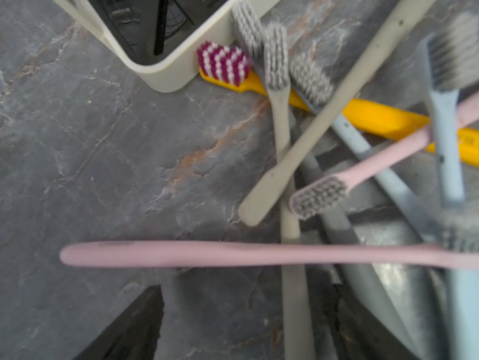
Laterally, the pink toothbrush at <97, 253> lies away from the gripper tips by 71 millimeters left.
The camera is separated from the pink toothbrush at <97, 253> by 106 millimeters.
